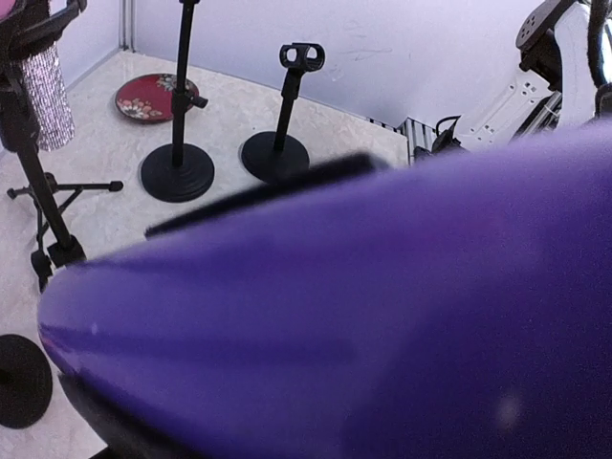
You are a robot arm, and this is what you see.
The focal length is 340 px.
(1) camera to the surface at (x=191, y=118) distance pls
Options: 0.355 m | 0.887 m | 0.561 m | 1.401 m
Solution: 0.561 m
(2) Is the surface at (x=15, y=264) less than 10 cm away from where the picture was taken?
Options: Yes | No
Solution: No
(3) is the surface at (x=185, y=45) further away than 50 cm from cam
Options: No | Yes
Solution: No
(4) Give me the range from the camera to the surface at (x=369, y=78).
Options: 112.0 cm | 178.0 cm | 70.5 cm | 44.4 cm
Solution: 70.5 cm
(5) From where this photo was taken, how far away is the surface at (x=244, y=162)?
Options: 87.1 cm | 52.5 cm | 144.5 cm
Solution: 52.5 cm
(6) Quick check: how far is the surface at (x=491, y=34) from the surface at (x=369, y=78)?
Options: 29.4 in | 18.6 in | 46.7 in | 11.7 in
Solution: 11.7 in
